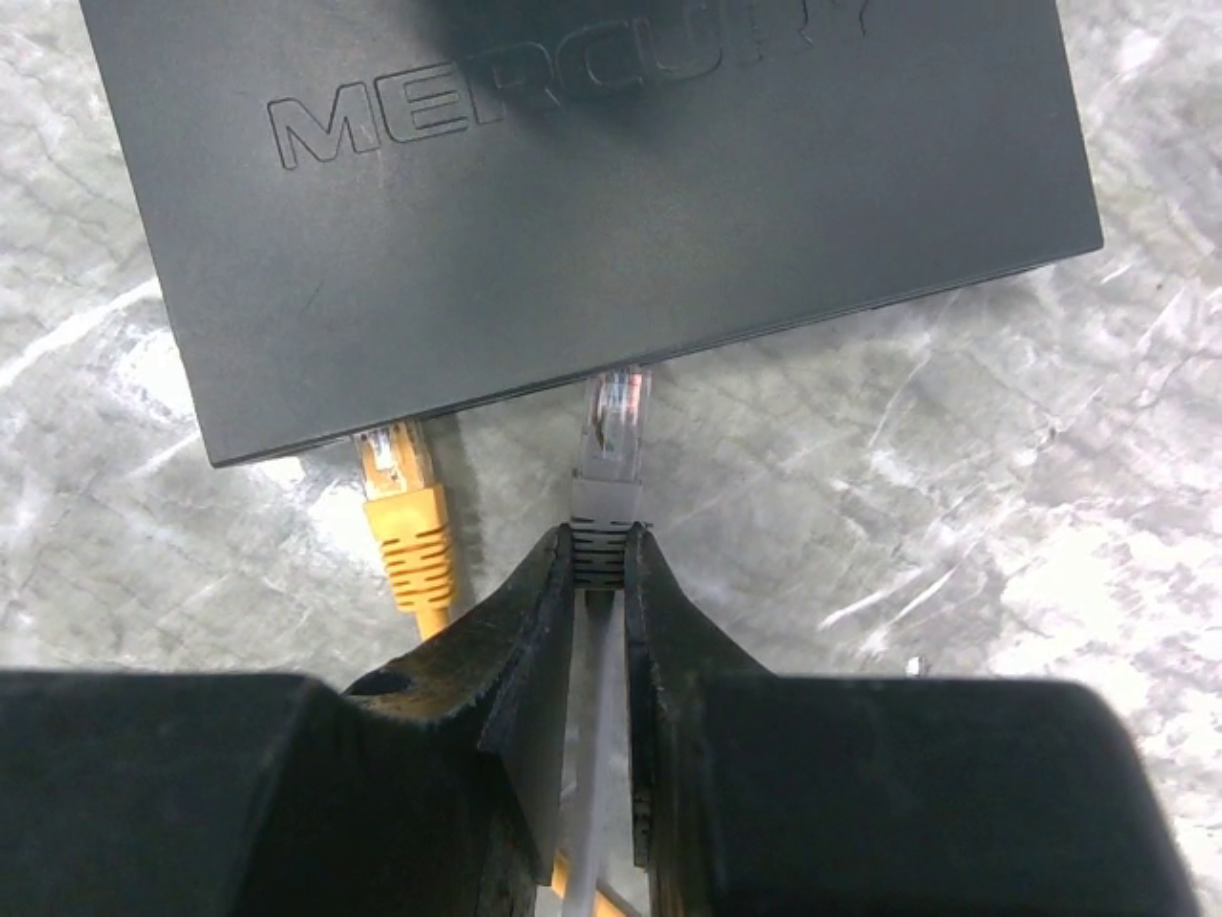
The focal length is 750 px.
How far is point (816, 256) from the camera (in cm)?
12.8
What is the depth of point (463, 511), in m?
0.15
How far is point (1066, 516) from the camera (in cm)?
15.9
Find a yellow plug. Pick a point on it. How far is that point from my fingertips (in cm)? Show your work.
Where the fingertips would meet: pixel (597, 547), depth: about 14.9 cm
Yellow plug: pixel (405, 507), depth: about 13.7 cm
Ahead = object depth - fingertip depth = 13.7 - 14.9 = -1.2 cm
Right of the fingertips: about -3.5 cm
Down from the fingertips: about -0.9 cm
Total distance = sqrt(ahead^2 + right^2 + down^2) = sqrt((-1.2)^2 + (-3.5)^2 + (-0.9)^2) = 3.8 cm
